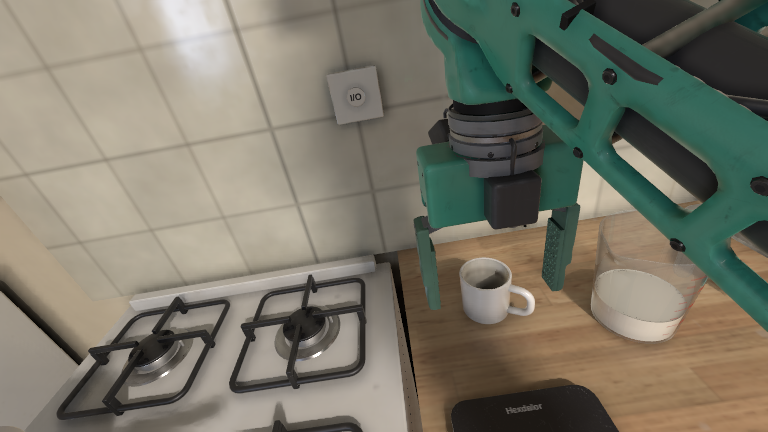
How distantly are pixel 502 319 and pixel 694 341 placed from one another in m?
0.24

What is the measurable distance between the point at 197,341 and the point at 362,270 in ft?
1.10

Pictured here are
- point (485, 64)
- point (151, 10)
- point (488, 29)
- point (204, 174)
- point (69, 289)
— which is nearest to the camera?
point (488, 29)

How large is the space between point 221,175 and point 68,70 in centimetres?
25.8

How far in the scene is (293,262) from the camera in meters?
0.70

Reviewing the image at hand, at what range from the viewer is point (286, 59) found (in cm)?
50.2

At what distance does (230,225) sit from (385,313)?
1.167ft

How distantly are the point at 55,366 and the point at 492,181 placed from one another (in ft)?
3.46

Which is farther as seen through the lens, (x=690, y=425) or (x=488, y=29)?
(x=690, y=425)

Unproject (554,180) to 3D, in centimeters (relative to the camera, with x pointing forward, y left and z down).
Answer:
(22.8, -12.1, -2.5)

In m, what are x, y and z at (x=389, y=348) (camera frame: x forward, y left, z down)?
(0.516, -0.009, 0.213)

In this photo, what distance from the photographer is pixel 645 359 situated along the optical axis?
0.41m

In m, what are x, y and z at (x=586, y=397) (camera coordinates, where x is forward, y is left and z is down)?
(0.369, -0.233, 0.209)

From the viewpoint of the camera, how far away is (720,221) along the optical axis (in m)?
0.10

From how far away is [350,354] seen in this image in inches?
20.43

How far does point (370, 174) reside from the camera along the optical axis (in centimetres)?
60.6

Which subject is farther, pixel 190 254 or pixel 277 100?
pixel 190 254

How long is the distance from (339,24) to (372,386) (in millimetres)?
539

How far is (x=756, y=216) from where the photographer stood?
8.9cm

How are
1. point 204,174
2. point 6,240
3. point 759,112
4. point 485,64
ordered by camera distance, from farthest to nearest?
point 6,240
point 204,174
point 485,64
point 759,112

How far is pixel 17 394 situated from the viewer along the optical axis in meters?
0.67

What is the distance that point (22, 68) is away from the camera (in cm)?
49.0

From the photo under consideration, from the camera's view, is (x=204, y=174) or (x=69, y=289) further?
(x=69, y=289)
